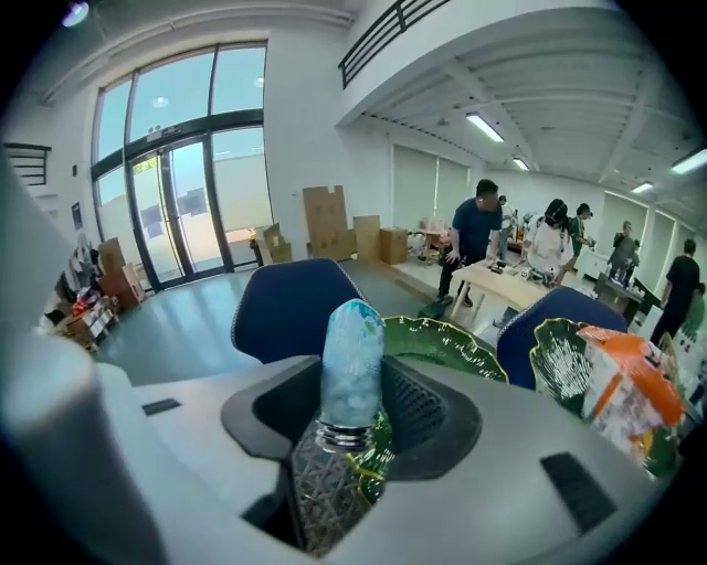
Input: Determine whether point x=236, y=301 is positioned at a distance of less than 3m from the camera.
Output: Yes.
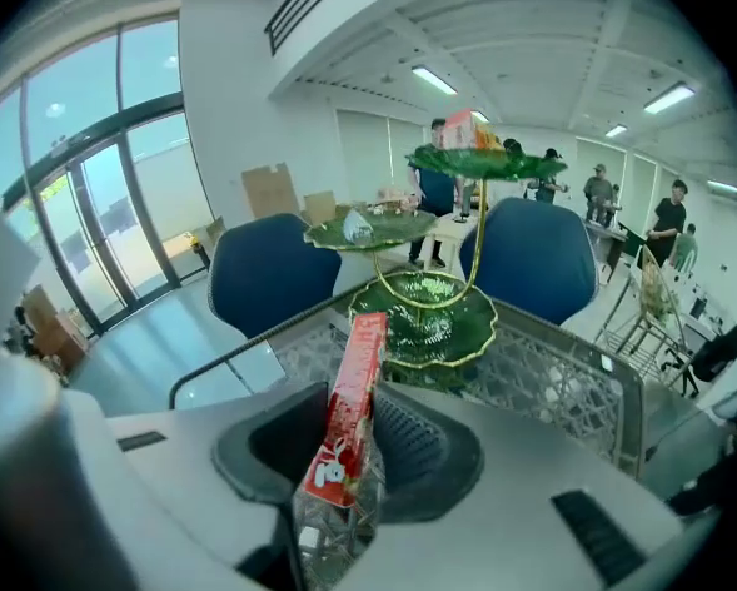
Input: Determine whether point x=325, y=326 is positioned at a distance of less than 0.5m from the camera.
Output: Yes.
